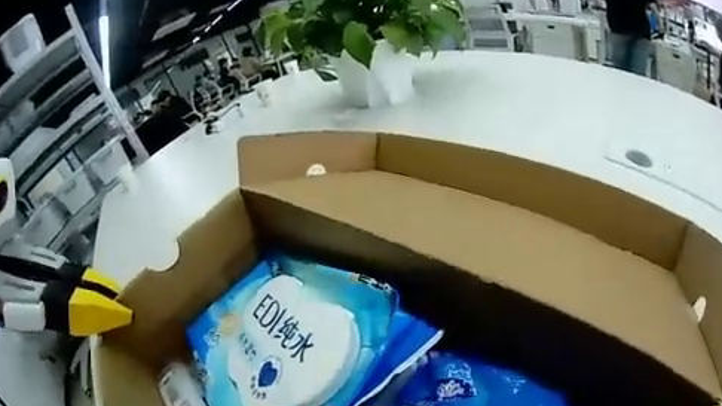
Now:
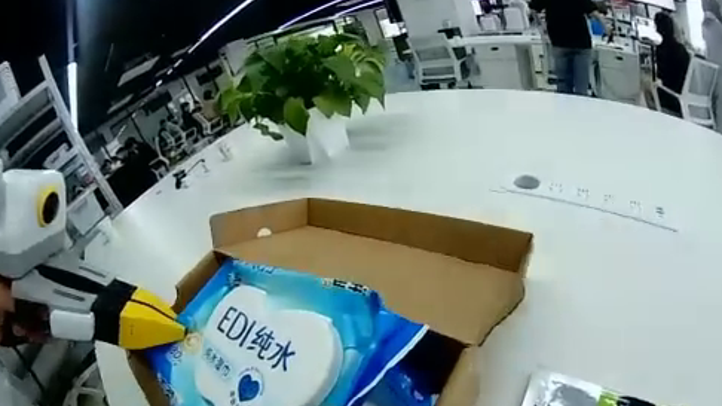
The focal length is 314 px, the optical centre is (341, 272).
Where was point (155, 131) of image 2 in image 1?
[190, 86]
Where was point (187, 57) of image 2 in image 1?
[226, 14]
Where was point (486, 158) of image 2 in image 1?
[585, 123]
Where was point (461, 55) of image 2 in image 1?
[513, 30]
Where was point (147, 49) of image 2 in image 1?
[184, 5]
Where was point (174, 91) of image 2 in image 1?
[212, 48]
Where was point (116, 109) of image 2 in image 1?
[151, 64]
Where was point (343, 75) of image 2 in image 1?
[417, 4]
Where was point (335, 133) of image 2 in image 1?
[400, 75]
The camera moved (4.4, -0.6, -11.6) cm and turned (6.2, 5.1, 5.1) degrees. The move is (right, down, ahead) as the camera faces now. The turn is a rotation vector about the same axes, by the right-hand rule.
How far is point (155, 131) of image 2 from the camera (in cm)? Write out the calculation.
In image 1: (190, 86)
Lens distortion: too large to triangulate
Estimated depth ≈ 504.5 cm
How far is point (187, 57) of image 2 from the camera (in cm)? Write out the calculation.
In image 1: (226, 14)
Lens distortion: too large to triangulate
Estimated depth ≈ 475.7 cm
